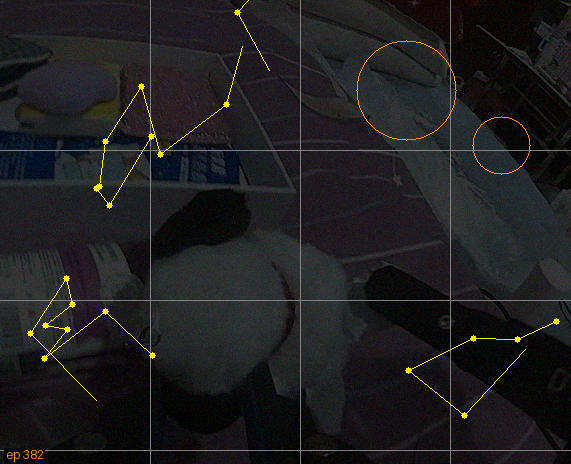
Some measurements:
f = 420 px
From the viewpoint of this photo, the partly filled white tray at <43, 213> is 7.2 inches away.
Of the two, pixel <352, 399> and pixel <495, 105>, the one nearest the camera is pixel <352, 399>.
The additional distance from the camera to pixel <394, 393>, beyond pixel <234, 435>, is 2.7 inches.
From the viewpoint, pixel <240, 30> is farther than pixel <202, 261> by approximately 13.0 inches.
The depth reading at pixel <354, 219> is 12.1 inches.
